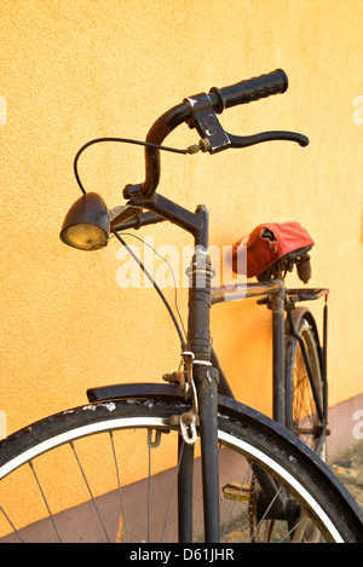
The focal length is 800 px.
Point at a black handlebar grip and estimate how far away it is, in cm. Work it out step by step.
Position in the image: (251, 90)
Edges: (218, 100), (287, 79)
Apparent size = √((287 - 218)² + (100 - 79)²) = 72 px
Physical size ≈ 11.0 cm
Distance from the camera = focal length · physical size / apparent size = 800 · 11.0 / 72 = 122.2 cm
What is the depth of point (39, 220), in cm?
166.6
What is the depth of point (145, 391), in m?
1.261
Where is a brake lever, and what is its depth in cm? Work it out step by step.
Position in the image: (268, 138)
Edges: (230, 140), (306, 137)
Apparent size = √((306 - 230)² + (140 - 137)²) = 76 px
Physical size ≈ 11.5 cm
Distance from the camera = focal length · physical size / apparent size = 800 · 11.5 / 76 = 121.1 cm
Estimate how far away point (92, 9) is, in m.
1.693
